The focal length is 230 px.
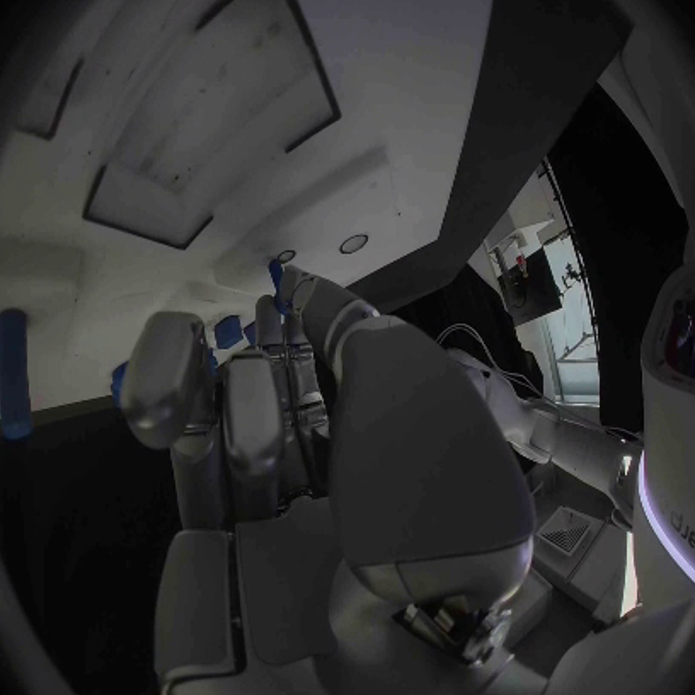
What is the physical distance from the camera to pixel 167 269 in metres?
0.097

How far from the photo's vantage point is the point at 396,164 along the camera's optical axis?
10.6 centimetres

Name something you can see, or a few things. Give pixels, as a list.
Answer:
- board (154, 89)
- thin blue peg (278, 275)

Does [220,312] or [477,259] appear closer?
[220,312]

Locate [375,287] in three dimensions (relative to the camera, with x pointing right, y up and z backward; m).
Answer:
(0.042, 0.072, -0.337)

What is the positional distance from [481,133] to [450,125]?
0.031 m

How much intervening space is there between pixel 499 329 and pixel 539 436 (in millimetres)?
1087

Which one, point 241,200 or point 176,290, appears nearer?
point 241,200

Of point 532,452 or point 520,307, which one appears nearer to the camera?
point 532,452

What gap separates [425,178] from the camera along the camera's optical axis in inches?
4.97

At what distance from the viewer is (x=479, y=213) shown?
0.217 meters

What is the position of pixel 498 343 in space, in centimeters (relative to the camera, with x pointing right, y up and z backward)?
(93.9, 2.9, -125.1)

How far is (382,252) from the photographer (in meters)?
0.212

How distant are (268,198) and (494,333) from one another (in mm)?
1509

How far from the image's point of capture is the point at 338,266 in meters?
0.193

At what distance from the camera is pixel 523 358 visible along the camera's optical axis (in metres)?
1.206

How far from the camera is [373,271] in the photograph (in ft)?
0.839

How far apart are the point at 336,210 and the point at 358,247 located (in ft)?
0.178
